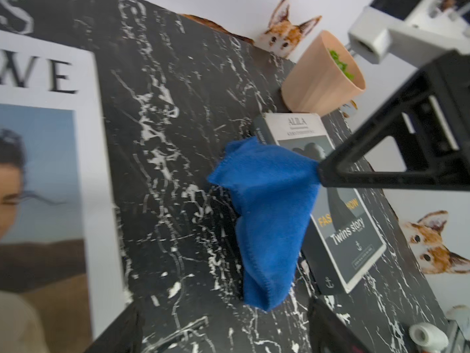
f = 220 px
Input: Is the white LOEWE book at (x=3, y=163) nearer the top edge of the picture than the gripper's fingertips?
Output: Yes.
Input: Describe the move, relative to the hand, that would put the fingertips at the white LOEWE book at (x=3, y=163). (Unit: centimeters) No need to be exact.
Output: 18 cm to the left, 2 cm up and 10 cm forward in the hand's frame.
